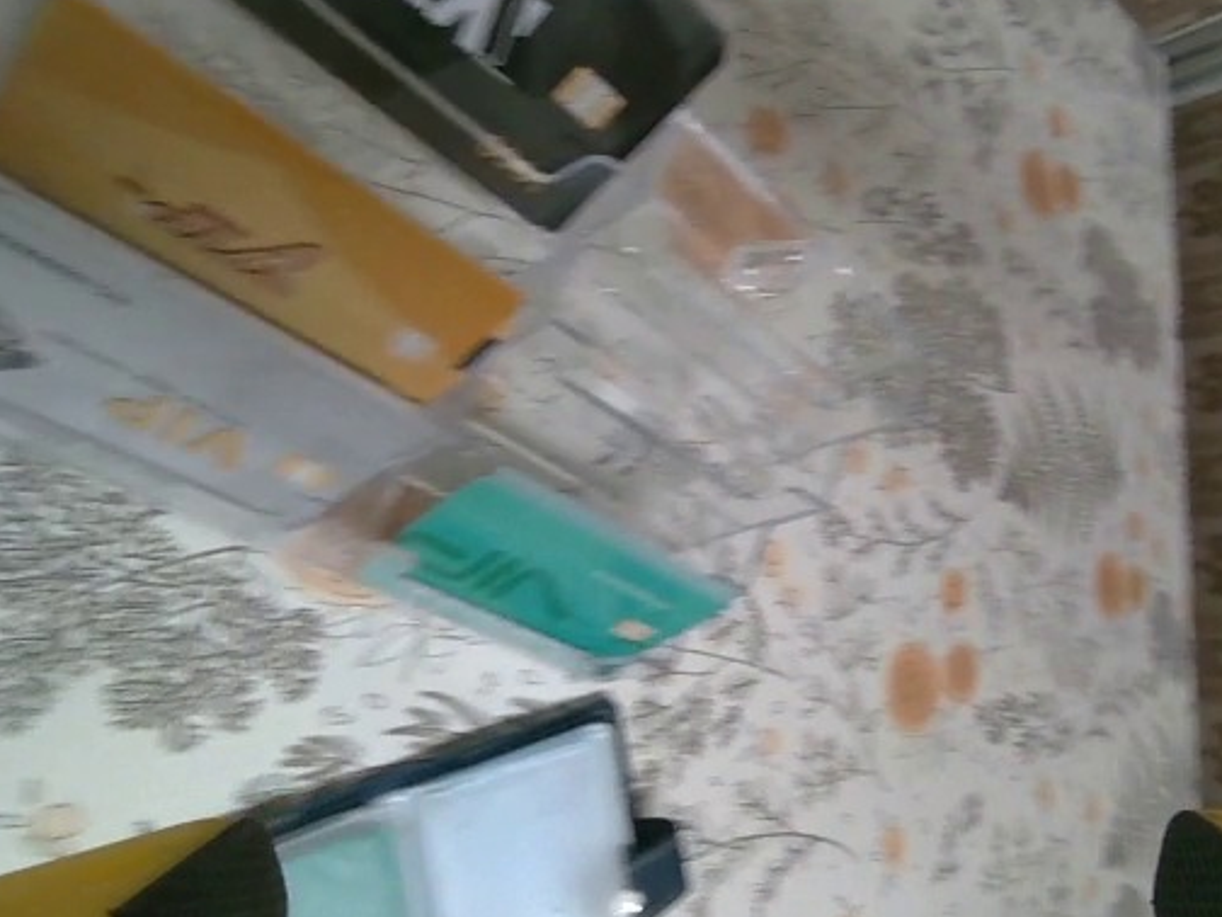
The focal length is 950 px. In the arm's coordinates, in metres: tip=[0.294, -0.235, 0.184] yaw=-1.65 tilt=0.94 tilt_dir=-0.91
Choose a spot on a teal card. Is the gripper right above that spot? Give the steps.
Teal card: at (515, 549)
Spot straight below the gripper: (182, 739)
Offset right in the picture ≈ 0.061 m
Offset up in the picture ≈ 0.044 m
Picture right, in the arm's axes = (cos(yaw), sin(yaw)) = (cos(-1.65), sin(-1.65)) = (-0.079, -0.997)
Picture up, in the arm's axes = (-sin(yaw), cos(yaw)) = (0.997, -0.079)
Move = offset right × picture right + offset up × picture up = 0.061 × (-0.079, -0.997) + 0.044 × (0.997, -0.079) = (0.039, -0.064) m
Goal = tip + move = (0.294, -0.235) + (0.039, -0.064) = (0.333, -0.299) m
Length of the move = √(0.039² + (-0.064)²) = 0.075 m
Lined up (within 0.02 m)? 0.075 ≥ 0.02, so no
